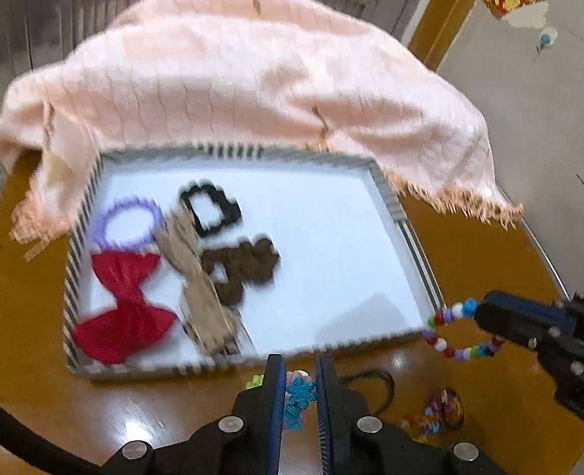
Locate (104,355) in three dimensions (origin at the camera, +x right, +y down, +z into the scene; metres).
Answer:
(-0.131, 0.076, 0.176)

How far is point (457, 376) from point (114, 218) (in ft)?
1.267

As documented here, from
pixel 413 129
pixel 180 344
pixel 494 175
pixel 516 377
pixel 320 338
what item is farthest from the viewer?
pixel 494 175

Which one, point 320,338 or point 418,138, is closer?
point 320,338

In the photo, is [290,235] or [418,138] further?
[418,138]

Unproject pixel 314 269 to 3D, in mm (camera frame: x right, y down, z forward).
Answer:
(22, 31, 301)

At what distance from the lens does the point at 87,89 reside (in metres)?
0.265

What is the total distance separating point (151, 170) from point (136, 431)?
26.1 centimetres

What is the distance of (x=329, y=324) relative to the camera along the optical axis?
0.269 metres

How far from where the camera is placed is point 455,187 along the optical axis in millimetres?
459

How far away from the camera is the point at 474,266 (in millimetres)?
381

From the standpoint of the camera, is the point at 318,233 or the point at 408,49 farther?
the point at 408,49

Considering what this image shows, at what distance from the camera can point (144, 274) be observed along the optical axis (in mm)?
234

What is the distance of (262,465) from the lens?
61 millimetres

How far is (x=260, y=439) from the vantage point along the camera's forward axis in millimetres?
70

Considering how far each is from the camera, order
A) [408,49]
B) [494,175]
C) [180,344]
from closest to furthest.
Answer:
[180,344] < [494,175] < [408,49]

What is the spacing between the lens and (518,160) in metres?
0.510

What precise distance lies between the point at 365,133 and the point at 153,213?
300 millimetres

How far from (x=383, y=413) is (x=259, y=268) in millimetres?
165

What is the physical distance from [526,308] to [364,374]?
0.522ft

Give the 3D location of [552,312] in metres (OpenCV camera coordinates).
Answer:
(0.140, 0.034, 0.121)

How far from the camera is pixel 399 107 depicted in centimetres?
37.9

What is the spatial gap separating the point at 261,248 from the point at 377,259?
13.3 centimetres
